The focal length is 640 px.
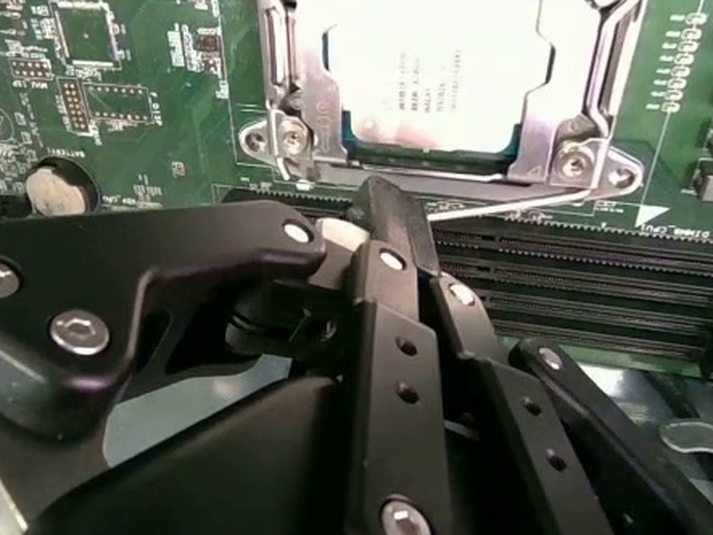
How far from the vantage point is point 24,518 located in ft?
0.204

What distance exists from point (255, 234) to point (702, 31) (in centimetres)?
10.4

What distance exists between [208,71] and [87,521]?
131 millimetres

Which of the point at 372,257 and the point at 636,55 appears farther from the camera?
the point at 636,55

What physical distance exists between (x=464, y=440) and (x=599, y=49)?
0.091 metres

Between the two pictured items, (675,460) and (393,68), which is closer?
(393,68)

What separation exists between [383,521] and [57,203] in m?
0.169

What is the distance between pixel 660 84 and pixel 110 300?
12.6 cm

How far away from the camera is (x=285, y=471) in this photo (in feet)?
0.245

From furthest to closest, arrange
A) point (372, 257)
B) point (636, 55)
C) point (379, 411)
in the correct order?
point (636, 55)
point (372, 257)
point (379, 411)

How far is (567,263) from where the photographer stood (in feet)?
0.573

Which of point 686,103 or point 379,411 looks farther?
point 686,103

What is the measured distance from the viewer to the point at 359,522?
0.064m

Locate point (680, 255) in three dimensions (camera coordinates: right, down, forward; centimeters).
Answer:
(8.3, -0.3, 16.6)

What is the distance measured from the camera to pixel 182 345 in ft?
0.349

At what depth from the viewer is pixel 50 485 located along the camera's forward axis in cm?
6.6

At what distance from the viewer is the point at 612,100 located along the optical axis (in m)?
0.144

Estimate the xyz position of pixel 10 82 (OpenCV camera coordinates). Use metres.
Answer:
(-0.101, -0.054, 0.181)

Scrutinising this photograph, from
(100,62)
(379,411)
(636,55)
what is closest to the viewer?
(379,411)

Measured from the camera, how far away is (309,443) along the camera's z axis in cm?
8.0

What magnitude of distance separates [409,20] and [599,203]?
0.222ft

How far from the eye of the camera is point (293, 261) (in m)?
0.111

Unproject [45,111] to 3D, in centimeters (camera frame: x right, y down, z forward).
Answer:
(-9.2, -4.6, 18.4)
